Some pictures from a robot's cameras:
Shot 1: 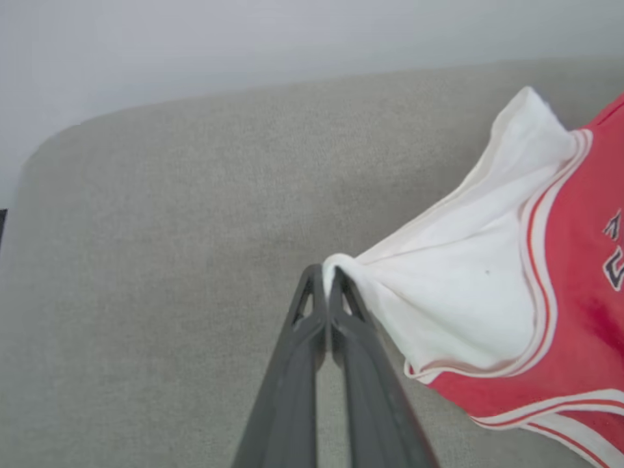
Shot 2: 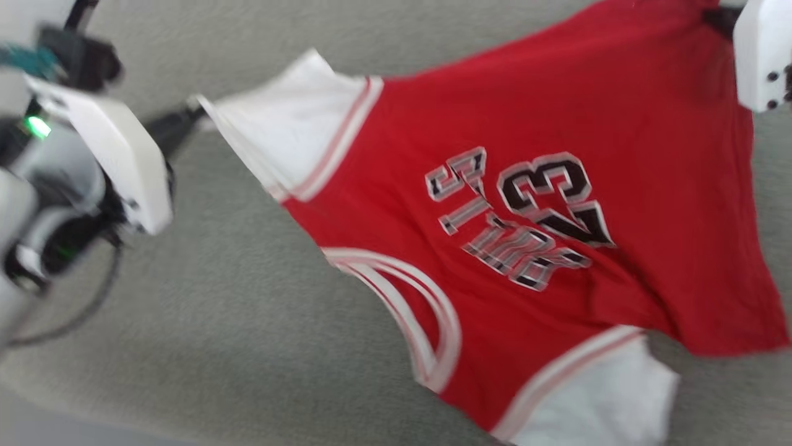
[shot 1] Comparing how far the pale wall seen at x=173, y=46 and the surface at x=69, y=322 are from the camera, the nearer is the surface at x=69, y=322.
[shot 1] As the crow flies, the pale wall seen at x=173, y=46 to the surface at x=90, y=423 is 16.5 inches.
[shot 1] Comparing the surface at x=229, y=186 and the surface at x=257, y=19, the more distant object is the surface at x=257, y=19.
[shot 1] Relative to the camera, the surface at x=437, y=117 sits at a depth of 13.0 inches.
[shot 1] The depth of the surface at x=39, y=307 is 10.8 inches.
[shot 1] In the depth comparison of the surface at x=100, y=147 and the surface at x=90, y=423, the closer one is the surface at x=90, y=423.
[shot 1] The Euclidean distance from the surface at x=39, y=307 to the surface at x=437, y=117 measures 16.2 inches.
